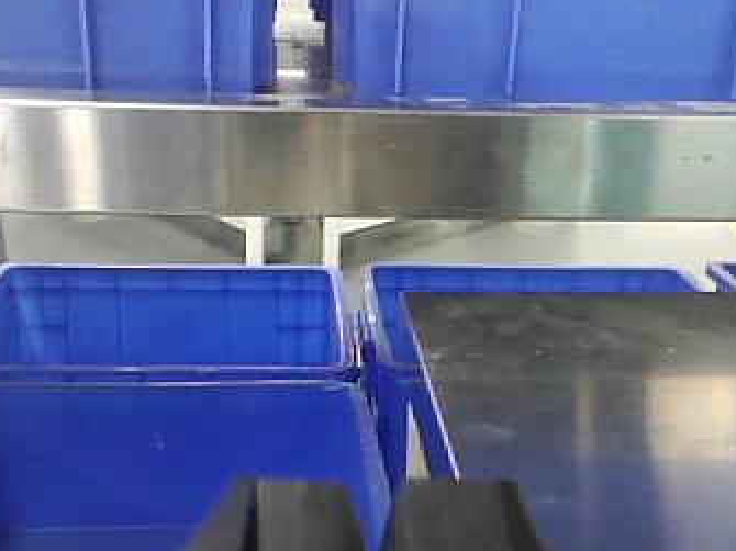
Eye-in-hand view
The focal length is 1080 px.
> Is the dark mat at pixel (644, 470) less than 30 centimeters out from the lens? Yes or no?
no
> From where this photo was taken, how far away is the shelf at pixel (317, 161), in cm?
approx. 57.8 centimeters
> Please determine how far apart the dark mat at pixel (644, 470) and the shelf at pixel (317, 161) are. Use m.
approx. 0.240 meters
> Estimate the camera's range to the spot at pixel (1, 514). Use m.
approx. 1.017 meters
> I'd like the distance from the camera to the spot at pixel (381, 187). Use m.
approx. 0.586 meters
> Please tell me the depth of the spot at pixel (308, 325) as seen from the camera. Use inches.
approx. 50.0 inches
